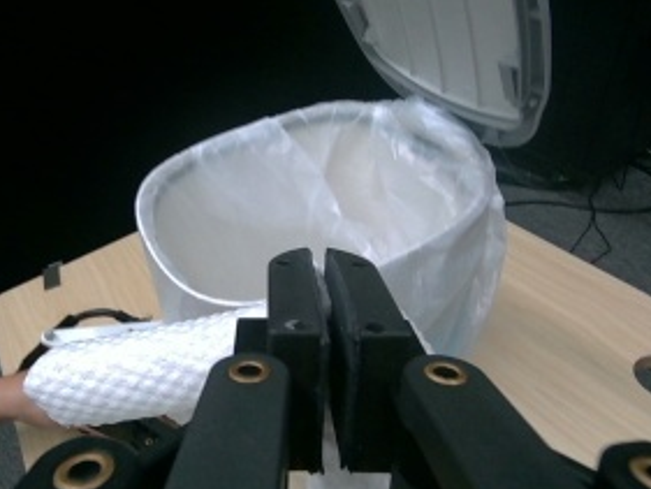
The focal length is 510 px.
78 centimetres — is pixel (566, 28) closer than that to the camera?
No.

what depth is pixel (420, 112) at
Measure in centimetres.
34.6 centimetres or so.

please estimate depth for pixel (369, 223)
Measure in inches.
It's 17.0 inches away.

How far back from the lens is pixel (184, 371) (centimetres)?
10.3 centimetres, roughly.

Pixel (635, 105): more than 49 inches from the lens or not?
Yes.

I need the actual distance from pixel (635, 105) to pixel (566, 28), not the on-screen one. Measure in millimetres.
My estimate is 502 millimetres.

